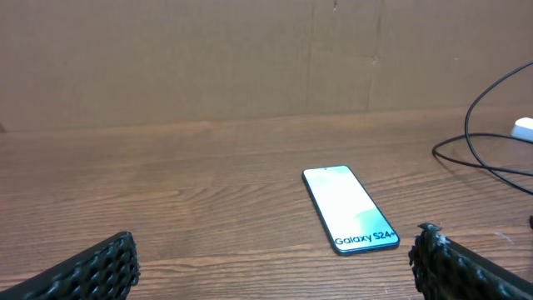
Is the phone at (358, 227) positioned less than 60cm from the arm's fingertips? yes
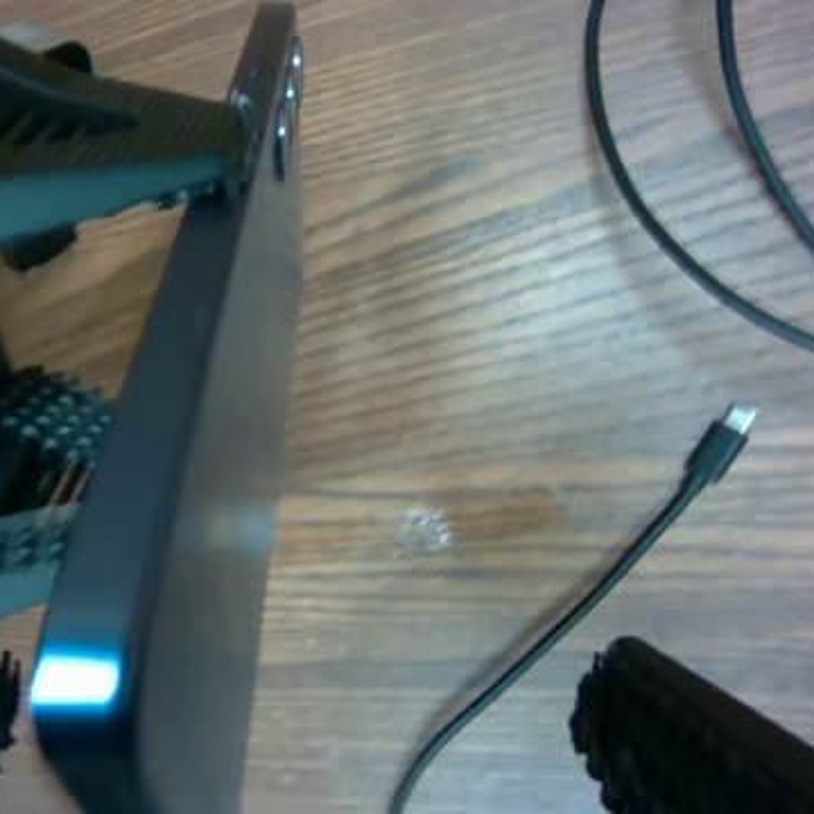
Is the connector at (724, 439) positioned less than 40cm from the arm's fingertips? yes
